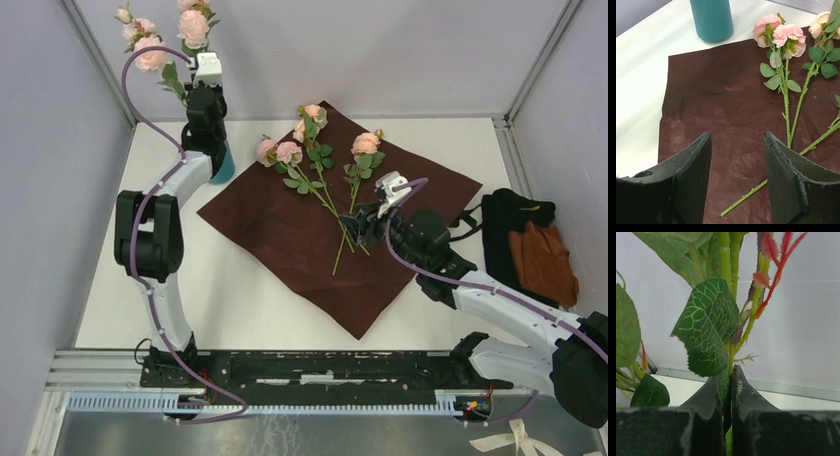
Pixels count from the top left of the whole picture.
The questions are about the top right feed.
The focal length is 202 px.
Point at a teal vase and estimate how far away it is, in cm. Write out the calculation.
Position in the image: (711, 18)
Edges: (694, 23), (731, 16)
Size in pixels = √((731 − 694)² + (23 − 16)²) = 38 px
True size ≈ 9.2 cm
Depth = focal length × true size ÷ size in pixels = 202 × 9.2 ÷ 38 = 48.9 cm
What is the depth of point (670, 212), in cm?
6.1
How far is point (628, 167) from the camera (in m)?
0.372
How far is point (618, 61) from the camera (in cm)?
55.1
